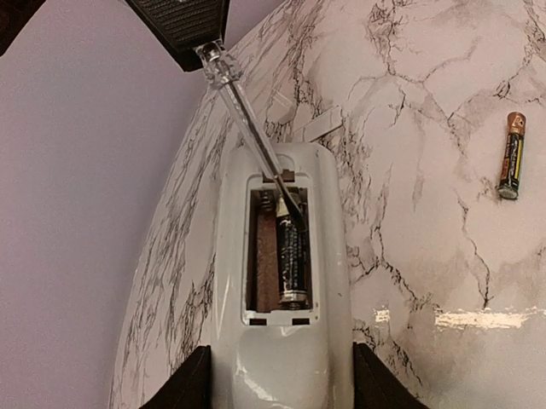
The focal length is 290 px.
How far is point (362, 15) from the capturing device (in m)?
0.253

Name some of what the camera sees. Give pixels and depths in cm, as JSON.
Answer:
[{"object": "white remote control", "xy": [281, 349], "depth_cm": 8.1}]

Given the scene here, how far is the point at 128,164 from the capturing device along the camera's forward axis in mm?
556

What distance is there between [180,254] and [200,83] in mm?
533

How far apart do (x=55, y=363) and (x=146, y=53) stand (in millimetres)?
732

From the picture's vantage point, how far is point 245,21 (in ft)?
2.066

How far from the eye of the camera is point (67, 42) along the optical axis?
46.7 centimetres

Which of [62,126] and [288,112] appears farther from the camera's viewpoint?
[62,126]

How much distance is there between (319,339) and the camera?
83 millimetres

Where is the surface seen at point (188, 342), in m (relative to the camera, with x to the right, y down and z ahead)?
(-0.089, 0.131, 0.256)

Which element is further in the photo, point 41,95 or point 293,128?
point 41,95

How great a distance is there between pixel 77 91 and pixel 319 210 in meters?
0.647

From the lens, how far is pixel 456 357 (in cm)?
9.3

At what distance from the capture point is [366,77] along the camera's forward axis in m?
0.209

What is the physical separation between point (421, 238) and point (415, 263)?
0.013m

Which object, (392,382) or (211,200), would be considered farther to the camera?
(211,200)

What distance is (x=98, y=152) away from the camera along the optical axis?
51.3cm

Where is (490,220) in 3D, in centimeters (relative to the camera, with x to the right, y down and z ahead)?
(9.4, 0.4, 10.4)
